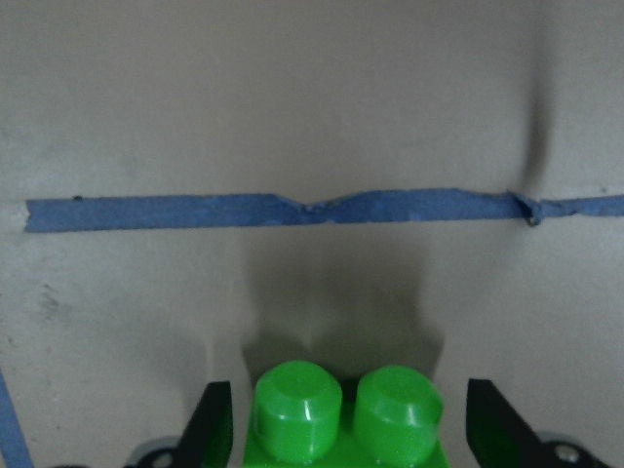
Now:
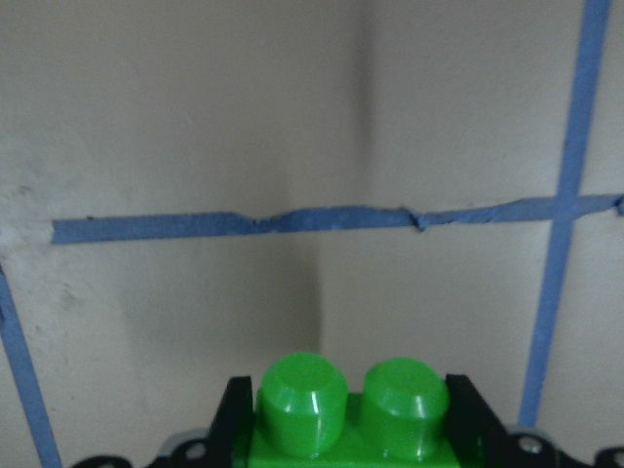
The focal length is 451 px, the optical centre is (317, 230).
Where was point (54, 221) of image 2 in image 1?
[29, 202]
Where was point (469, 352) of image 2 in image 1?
[571, 384]
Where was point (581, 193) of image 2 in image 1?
out of view
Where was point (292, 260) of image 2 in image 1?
[352, 262]
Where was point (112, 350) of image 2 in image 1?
[109, 371]
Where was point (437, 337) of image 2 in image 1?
[533, 365]
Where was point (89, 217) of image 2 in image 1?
[76, 197]
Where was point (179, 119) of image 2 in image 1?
[205, 58]
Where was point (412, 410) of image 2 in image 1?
moved
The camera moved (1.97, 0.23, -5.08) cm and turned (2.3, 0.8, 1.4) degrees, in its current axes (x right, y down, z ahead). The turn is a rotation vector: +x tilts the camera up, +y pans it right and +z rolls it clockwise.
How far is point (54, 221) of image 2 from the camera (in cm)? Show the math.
Match in image 1: (29, 202)
Lens distortion: small
Without the rotation = (29, 202) rotated by (-2.3, -0.8, -1.4) degrees = (20, 227)
Parallax in x = 20 - 54 = -34 px
Pixels from centre = 20 - 317 = -297 px
Depth = (focal length * move right - pixels from centre * move ahead) / parallax = (451 * 1.97 - (-297) * (-5.08)) / (-34) = (888.47 - 1508.76) / (-34) = -620.29 / (-34) = 18.2 cm
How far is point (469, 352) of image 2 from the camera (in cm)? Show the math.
Match in image 1: (571, 384)
Lens distortion: small
Without the rotation = (571, 384) rotated by (-2.3, -0.8, -1.4) degrees = (570, 397)
Parallax in x = 570 - 469 = 101 px
Pixels from centre = 570 - 317 = 253 px
Depth = (focal length * move right - pixels from centre * move ahead) / parallax = (451 * 1.97 - 253 * (-5.08)) / 101 = (888.47 - (-1285.24)) / 101 = 2173.71 / 101 = 21.5 cm
